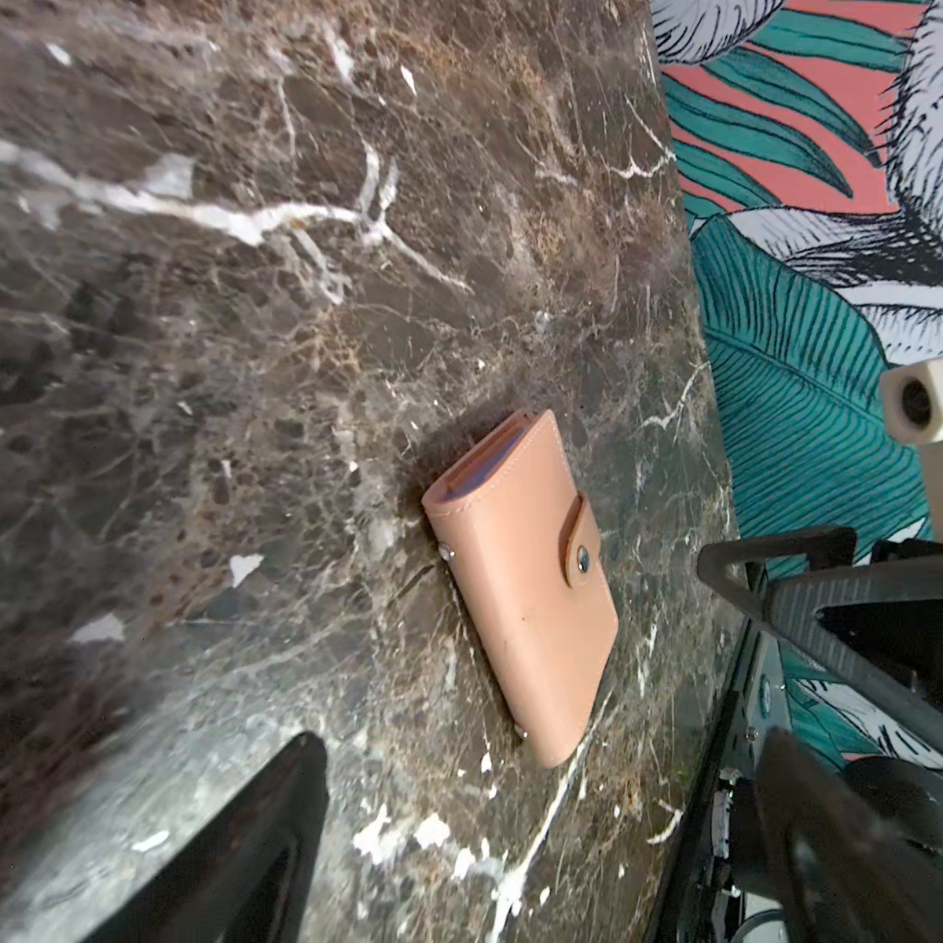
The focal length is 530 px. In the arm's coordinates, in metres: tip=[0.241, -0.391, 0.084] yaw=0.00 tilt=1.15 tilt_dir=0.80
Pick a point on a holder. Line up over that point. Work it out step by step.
Holder: pixel (526, 587)
Going straight down, the gripper lands at: (293, 719)
Gap right in the image ≈ 0.067 m
Gap up in the image ≈ 0.031 m
Image right, in the arm's axes = (cos(yaw), sin(yaw)) = (cos(0.00), sin(0.00)) = (1.000, 0.000)
Image up, in the arm's axes = (-sin(yaw), cos(yaw)) = (0.000, 1.000)
Move = gap right × image right + gap up × image up = 0.067 × (1.000, 0.000) + 0.031 × (0.000, 1.000) = (0.067, 0.031) m
Goal = tip + move = (0.241, -0.391) + (0.067, 0.031) = (0.308, -0.360) m
Distance to move = √(0.067² + 0.031²) = 0.074 m
Lined up to begin with (within 0.02 m)? 0.074 ≥ 0.02, so no
